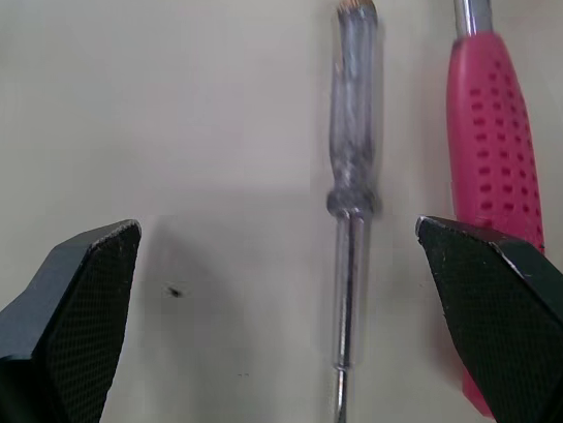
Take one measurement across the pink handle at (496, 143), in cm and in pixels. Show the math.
Real span ≈ 2.0 cm
Endpoints: (450, 149), (531, 140)
Apparent span = √((531 - 450)² + (149 - 140)²) = 81 px
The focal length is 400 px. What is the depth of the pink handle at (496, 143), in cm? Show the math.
Distance from the camera = focal length × real span / apparent span = 400 × 2.0 / 81 = 9.9 cm
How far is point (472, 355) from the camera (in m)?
0.078
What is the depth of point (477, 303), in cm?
7.6
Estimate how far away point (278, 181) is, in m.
0.108
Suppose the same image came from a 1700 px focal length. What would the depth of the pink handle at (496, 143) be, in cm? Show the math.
Distance from the camera = focal length × real span / apparent span = 1700 × 2.0 / 81 = 42.0 cm
